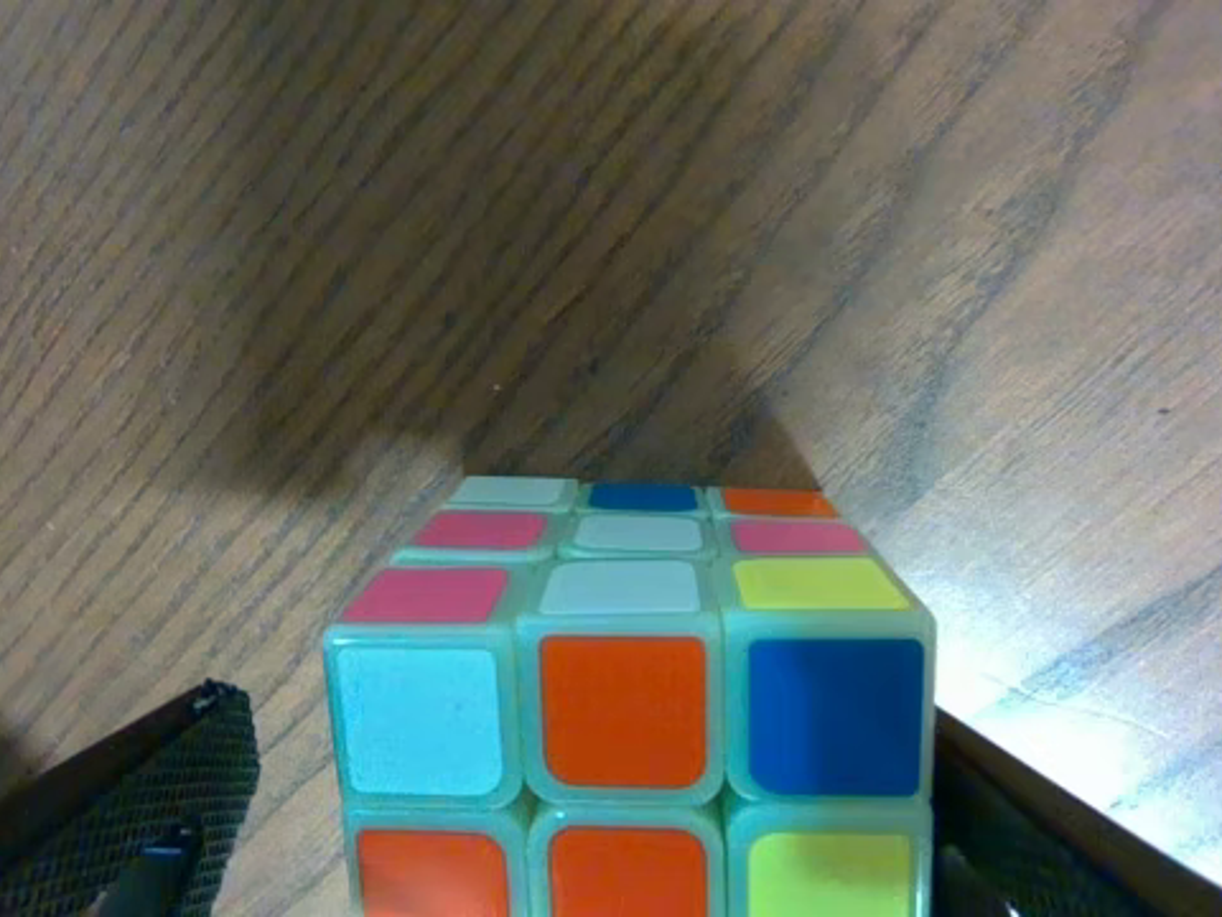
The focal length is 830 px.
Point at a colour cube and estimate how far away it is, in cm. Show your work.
Pixel: (632, 653)
Opposite edges: (329, 696), (930, 696)
Span in the image = 930 − 329 = 601 px
Physical span ≈ 5.3 cm
Distance from the camera = focal length × physical span ÷ span in the image = 830 × 5.3 ÷ 601 = 7.3 cm
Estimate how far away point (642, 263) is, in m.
0.12
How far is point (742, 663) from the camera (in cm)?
7.2
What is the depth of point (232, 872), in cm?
15.0
